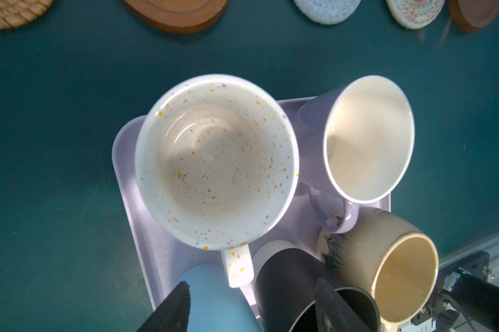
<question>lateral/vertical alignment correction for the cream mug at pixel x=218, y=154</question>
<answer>Left 30 millimetres; up 22 millimetres</answer>
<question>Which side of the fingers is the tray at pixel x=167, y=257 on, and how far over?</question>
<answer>Left 84 millimetres</answer>
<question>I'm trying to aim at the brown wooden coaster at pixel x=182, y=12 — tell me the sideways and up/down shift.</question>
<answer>Left 58 millimetres; up 131 millimetres</answer>
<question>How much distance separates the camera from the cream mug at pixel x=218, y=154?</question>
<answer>Roughly 182 millimetres</answer>
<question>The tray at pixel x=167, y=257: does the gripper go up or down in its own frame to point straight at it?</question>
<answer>Down</answer>
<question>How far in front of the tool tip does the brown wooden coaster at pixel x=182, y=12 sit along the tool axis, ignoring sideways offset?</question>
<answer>Roughly 145 millimetres</answer>
